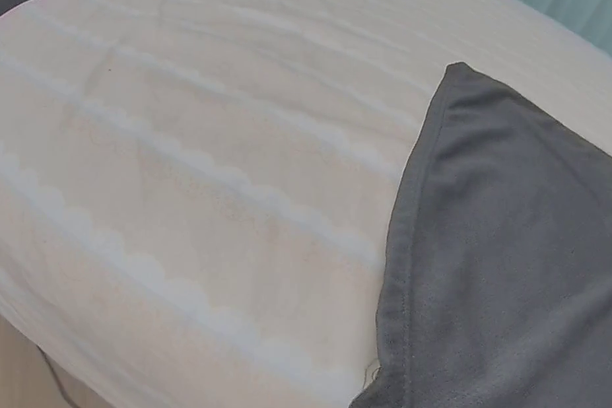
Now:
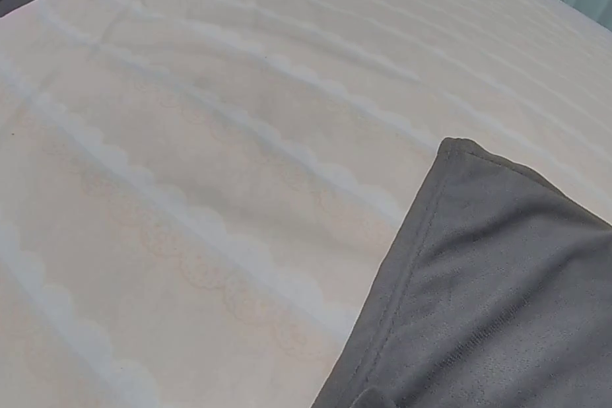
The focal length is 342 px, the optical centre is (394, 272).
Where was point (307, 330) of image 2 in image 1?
[378, 177]
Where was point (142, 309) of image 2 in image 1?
[266, 164]
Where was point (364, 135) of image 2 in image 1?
[385, 83]
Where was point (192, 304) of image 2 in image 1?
[301, 161]
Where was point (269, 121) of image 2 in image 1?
[319, 71]
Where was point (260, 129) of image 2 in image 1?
[315, 75]
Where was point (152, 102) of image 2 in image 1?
[228, 55]
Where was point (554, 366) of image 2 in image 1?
[531, 209]
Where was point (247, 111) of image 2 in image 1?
[301, 65]
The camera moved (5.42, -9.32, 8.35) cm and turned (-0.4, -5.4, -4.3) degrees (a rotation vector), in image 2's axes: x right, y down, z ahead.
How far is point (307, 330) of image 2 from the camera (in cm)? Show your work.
Match in image 1: (378, 177)
Lens distortion: small
With the camera's turn undone = (378, 177) rotated by (0.4, 5.4, 4.3) degrees = (418, 175)
Shift in y = 175 - 330 = -155 px
Pixels from centre = 175 - 272 = -97 px
Depth = (focal length * move down - pixels from centre * move ahead) / shift = (342 * (-9.32) - (-97) * 8.35) / (-155) = (-3187.44 - (-809.95)) / (-155) = -2377.49 / (-155) = 15.3 cm
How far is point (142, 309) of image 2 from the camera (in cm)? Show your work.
Match in image 1: (266, 164)
Lens distortion: too large to triangulate
Estimated depth ≈ 13.0 cm
